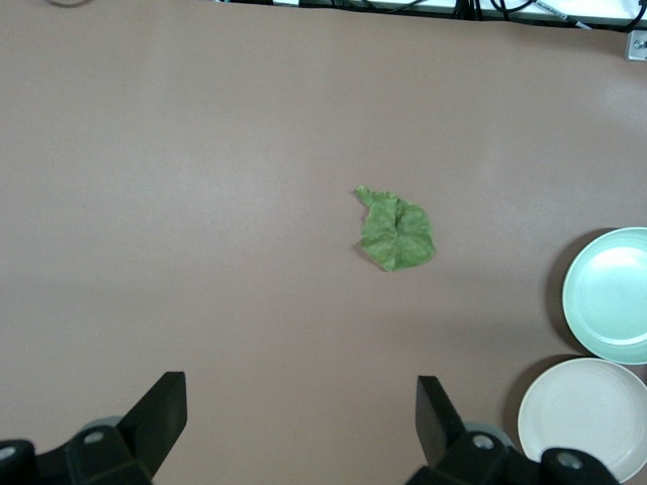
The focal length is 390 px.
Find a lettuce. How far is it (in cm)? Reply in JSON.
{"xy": [395, 231], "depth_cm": 58.0}
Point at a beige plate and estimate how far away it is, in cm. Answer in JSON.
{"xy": [586, 417], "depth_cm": 58.0}
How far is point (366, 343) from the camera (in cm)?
59.6
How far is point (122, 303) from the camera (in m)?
0.608
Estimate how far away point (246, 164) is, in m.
0.591
